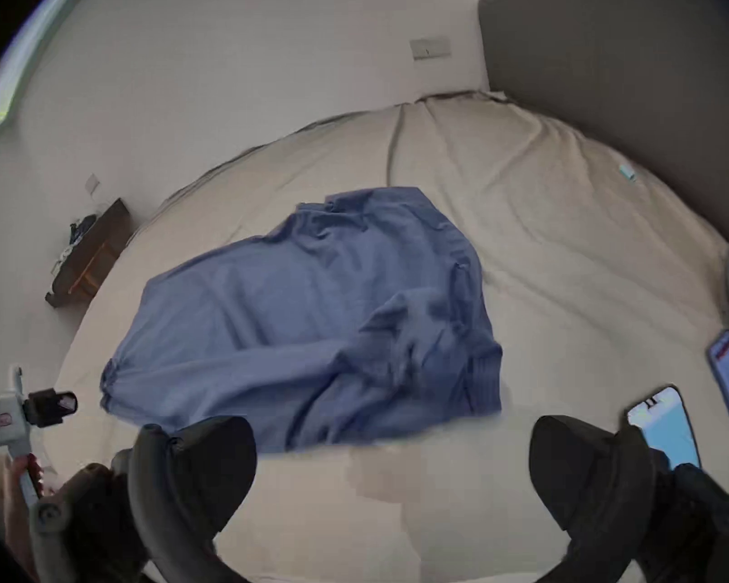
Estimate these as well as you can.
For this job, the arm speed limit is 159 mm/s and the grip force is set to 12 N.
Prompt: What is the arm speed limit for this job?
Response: The arm speed limit is 159 mm/s.

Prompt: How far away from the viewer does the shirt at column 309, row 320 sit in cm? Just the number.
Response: 28.0

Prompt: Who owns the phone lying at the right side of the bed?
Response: The photo can't tell me who owns the phone.

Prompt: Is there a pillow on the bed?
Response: No, I don't see a pillow on the bed.

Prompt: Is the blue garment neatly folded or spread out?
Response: It is spread out loosely, with wrinkles in the fabric.

